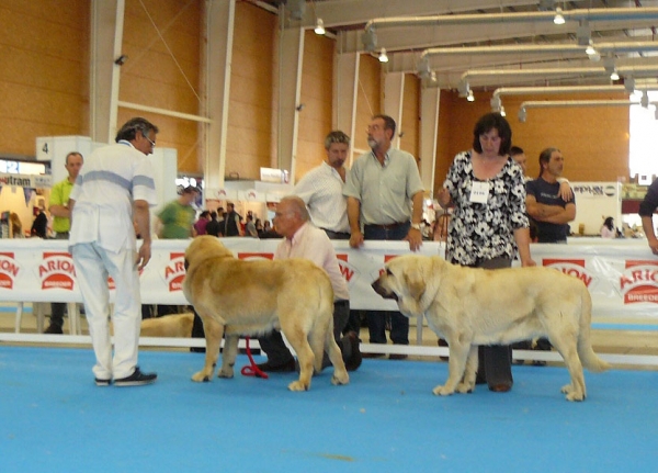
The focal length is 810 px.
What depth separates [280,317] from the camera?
4.73 m

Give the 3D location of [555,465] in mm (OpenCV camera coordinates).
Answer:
(872, 883, 3131)

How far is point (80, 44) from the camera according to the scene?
61.8 ft

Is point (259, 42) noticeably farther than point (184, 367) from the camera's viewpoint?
Yes

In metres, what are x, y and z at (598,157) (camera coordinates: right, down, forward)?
(11.23, -3.29, 33.91)

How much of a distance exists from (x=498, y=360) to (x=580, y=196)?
18542mm

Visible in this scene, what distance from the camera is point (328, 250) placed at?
5.24 meters

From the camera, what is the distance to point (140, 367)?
5.70 meters

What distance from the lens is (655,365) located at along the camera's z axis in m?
5.74

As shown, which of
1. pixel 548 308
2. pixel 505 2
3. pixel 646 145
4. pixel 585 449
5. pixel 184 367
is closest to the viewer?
pixel 585 449

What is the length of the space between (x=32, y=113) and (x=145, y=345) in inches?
505

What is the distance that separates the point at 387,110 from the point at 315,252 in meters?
25.6

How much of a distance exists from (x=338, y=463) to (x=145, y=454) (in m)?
0.79

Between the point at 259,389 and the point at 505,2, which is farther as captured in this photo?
the point at 505,2

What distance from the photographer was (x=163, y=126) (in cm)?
2088

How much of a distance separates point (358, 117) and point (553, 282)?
2486 centimetres

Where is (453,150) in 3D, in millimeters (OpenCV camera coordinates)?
(5470, -3759, 35719)

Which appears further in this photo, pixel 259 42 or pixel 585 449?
pixel 259 42

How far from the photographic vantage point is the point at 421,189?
19.3ft

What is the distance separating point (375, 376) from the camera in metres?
5.31

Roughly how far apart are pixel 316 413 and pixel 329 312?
2.67 feet

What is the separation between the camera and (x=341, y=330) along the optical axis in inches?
217

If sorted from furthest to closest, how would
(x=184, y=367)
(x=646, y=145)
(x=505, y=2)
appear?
(x=646, y=145) > (x=505, y=2) > (x=184, y=367)
